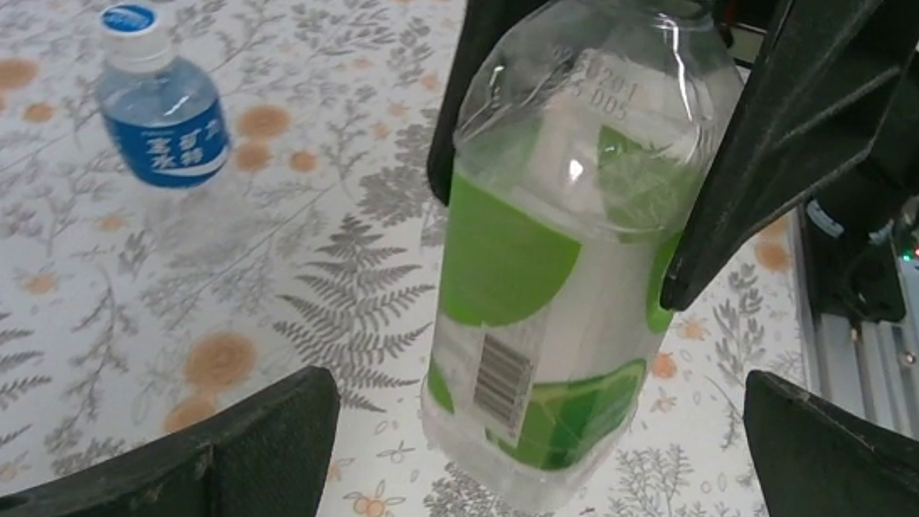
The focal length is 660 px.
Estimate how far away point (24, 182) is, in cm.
45.6
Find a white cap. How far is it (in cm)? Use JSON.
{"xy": [137, 36], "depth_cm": 32.3}
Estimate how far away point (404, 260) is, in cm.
45.9
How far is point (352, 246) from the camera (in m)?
0.460
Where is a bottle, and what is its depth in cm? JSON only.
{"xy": [596, 111], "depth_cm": 12.7}
